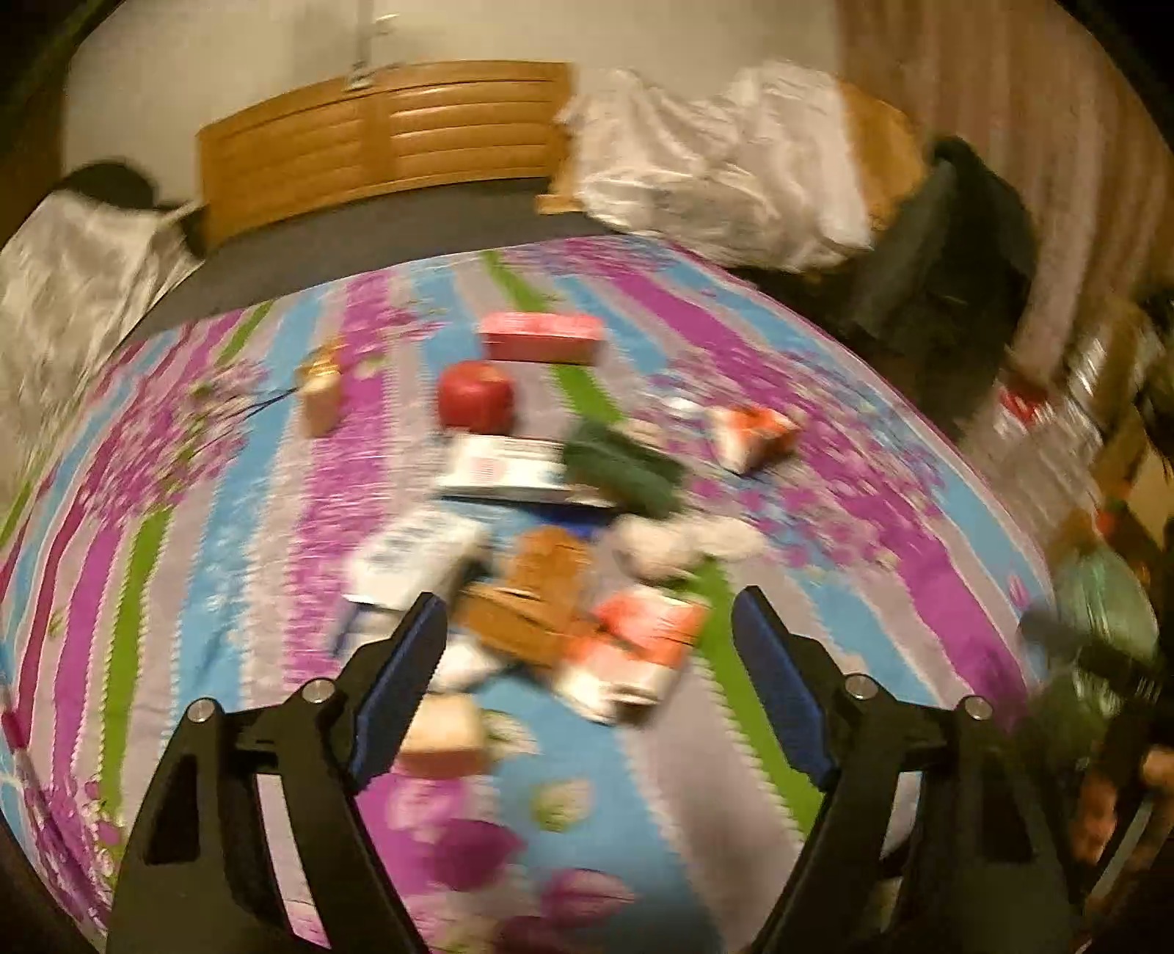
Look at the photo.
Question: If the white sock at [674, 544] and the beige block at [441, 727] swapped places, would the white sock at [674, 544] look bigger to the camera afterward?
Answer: Yes.

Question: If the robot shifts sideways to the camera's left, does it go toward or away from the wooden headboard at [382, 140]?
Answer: Toward.

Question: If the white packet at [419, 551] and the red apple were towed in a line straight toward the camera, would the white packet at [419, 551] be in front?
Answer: Yes.

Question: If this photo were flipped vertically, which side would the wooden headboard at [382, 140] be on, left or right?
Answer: Left.

